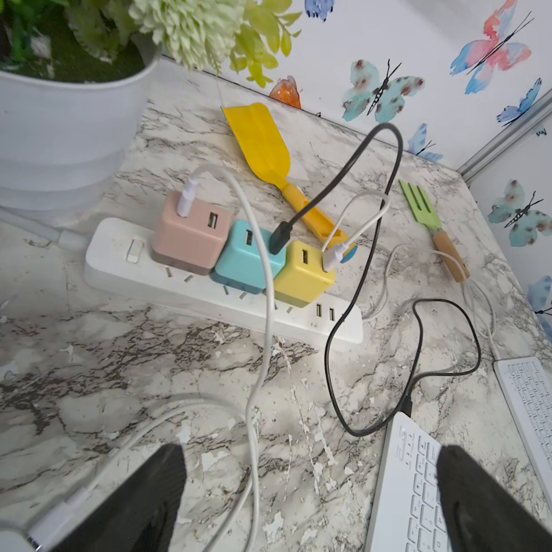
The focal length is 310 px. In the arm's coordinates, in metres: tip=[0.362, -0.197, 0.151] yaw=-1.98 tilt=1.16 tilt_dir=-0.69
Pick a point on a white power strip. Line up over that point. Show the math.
White power strip: pixel (197, 292)
Where the gripper would land: (188, 484)
Error right in the image ≈ -0.025 m (as if seen from straight overhead; perspective puts the point's pixel right of the landing spot)
Error up in the image ≈ 0.107 m
Image right, in the arm's axes = (cos(yaw), sin(yaw)) = (cos(-1.98), sin(-1.98)) = (-0.398, -0.917)
Image up, in the arm's axes = (-sin(yaw), cos(yaw)) = (0.917, -0.398)
Move = error right × image right + error up × image up = -0.025 × (-0.398, -0.917) + 0.107 × (0.917, -0.398) = (0.108, -0.020) m
Target = tip + move = (0.362, -0.197) + (0.108, -0.020) = (0.470, -0.217) m
Length of the move = √(0.108² + (-0.020)²) = 0.110 m
Already lined up (within 0.02 m)? 0.110 ≥ 0.02, so no
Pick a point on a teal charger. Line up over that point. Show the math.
Teal charger: pixel (245, 258)
Where the gripper would land: (188, 484)
Error right in the image ≈ -0.006 m (as if seen from straight overhead; perspective puts the point's pixel right of the landing spot)
Error up in the image ≈ 0.116 m
Image right, in the arm's axes = (cos(yaw), sin(yaw)) = (cos(-1.98), sin(-1.98)) = (-0.398, -0.917)
Image up, in the arm's axes = (-sin(yaw), cos(yaw)) = (0.917, -0.398)
Move = error right × image right + error up × image up = -0.006 × (-0.398, -0.917) + 0.116 × (0.917, -0.398) = (0.109, -0.041) m
Target = tip + move = (0.362, -0.197) + (0.109, -0.041) = (0.471, -0.238) m
Length of the move = √(0.109² + (-0.041)²) = 0.116 m
Already lined up (within 0.02 m)? 0.116 ≥ 0.02, so no
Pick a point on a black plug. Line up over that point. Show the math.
Black plug: pixel (407, 406)
Where the gripper would land: (188, 484)
Error right in the image ≈ 0.201 m
Error up in the image ≈ 0.069 m
Image right, in the arm's axes = (cos(yaw), sin(yaw)) = (cos(-1.98), sin(-1.98)) = (-0.398, -0.917)
Image up, in the arm's axes = (-sin(yaw), cos(yaw)) = (0.917, -0.398)
Move = error right × image right + error up × image up = 0.201 × (-0.398, -0.917) + 0.069 × (0.917, -0.398) = (-0.017, -0.212) m
Target = tip + move = (0.362, -0.197) + (-0.017, -0.212) = (0.345, -0.409) m
Length of the move = √((-0.017)² + (-0.212)²) = 0.213 m
Already lined up (within 0.02 m)? 0.213 ≥ 0.02, so no
